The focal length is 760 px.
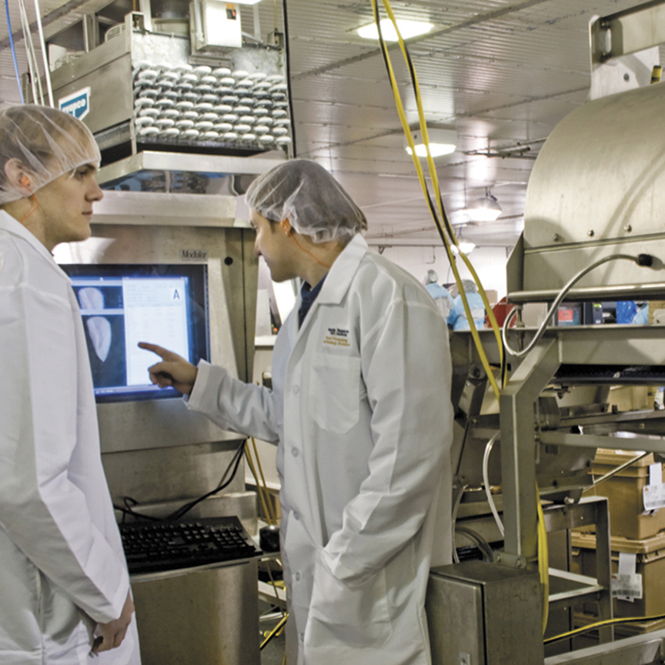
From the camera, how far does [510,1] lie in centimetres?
392

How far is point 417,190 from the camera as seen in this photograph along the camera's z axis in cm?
939

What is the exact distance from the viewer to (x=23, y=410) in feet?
3.74

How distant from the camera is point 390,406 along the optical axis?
1.41 meters

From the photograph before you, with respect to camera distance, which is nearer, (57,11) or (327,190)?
(327,190)

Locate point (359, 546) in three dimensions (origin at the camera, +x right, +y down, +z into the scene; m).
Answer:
(0.05, 0.39, 1.39)

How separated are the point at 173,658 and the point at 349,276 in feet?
2.94

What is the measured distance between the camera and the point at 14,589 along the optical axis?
1.19 m

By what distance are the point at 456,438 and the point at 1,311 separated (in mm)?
1289

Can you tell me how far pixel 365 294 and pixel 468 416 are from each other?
0.69 meters

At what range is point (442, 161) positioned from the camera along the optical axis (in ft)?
25.8

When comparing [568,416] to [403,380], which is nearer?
[403,380]

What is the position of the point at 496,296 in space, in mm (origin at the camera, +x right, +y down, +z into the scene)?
(2328, -507, 10828)

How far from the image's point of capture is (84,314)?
178 cm

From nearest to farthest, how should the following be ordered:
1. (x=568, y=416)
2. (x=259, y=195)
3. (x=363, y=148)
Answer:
(x=259, y=195), (x=568, y=416), (x=363, y=148)

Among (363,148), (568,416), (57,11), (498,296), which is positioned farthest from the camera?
(498,296)

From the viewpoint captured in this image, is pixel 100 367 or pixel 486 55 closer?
pixel 100 367

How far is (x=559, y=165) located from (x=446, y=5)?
246 centimetres

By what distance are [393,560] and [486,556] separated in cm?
103

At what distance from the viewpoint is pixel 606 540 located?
9.14 ft

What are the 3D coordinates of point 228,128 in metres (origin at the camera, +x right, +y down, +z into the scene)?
(-0.24, -0.47, 1.76)

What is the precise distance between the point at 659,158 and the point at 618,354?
42 centimetres

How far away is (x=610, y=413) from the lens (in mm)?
2260
